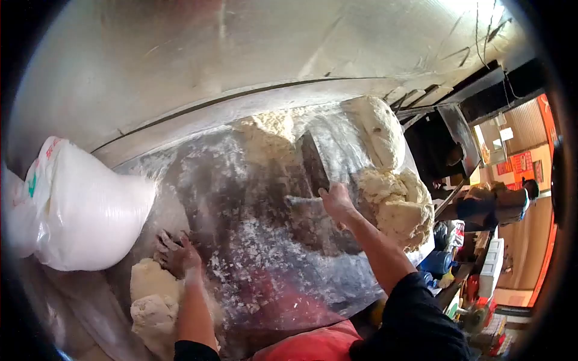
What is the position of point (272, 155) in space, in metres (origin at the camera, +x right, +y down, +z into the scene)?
(-0.036, -0.085, 0.556)

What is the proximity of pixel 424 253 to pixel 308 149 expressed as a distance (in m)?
0.716

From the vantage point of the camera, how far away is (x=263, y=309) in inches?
18.66

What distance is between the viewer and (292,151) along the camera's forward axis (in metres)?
0.583

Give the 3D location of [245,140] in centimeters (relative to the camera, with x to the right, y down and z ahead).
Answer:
(-12.0, -13.3, 55.5)

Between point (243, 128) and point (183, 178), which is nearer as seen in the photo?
point (183, 178)

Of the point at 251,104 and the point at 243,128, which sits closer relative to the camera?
the point at 251,104

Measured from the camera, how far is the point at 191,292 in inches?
14.02

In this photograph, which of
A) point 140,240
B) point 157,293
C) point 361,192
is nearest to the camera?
point 157,293

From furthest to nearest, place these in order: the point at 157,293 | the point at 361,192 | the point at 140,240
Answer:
the point at 361,192
the point at 140,240
the point at 157,293

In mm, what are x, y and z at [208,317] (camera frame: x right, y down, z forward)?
(-173, 306, 311)

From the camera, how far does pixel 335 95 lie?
0.594 m

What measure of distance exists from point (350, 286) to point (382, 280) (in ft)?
0.851

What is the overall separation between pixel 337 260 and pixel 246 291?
1.000ft

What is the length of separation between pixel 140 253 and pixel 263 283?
40.5 cm

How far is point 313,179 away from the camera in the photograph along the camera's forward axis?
540mm

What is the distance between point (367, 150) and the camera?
64.8cm

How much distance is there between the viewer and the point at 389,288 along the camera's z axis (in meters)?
0.307

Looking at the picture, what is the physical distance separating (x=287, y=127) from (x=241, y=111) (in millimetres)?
169

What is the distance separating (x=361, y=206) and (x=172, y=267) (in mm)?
647

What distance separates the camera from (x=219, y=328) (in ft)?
1.403

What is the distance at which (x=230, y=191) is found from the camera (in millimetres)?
521

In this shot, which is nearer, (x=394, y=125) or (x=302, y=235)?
(x=302, y=235)
